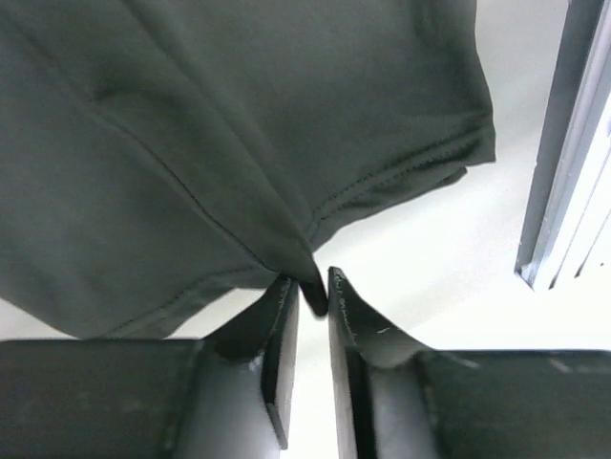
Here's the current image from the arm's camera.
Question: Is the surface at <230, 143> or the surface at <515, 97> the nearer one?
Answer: surface at <230, 143>

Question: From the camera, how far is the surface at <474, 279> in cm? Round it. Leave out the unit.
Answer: 31

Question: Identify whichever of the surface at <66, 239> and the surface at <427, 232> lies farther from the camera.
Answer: surface at <427, 232>

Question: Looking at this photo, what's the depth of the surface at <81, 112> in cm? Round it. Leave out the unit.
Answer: 11

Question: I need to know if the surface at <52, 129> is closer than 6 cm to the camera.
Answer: no

